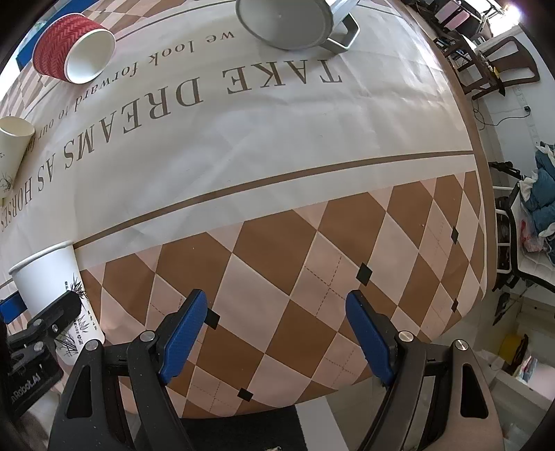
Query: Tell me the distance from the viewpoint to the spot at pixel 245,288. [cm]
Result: ~15 cm
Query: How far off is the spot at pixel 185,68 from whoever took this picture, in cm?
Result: ~13 cm
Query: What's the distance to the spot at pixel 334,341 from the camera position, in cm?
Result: ~16 cm
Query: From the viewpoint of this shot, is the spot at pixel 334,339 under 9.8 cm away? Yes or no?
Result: No
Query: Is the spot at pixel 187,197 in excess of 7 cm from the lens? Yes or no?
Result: Yes
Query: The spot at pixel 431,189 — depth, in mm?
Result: ~161 mm
